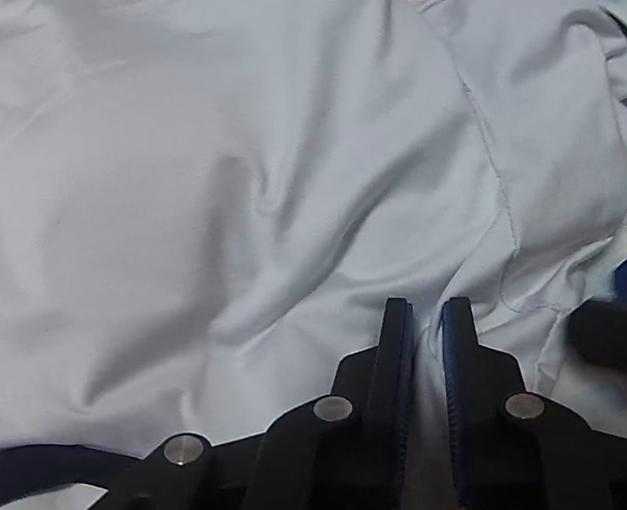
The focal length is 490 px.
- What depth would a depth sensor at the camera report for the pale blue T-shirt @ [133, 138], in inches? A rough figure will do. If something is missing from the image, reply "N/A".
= 6
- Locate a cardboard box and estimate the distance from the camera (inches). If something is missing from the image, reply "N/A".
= N/A
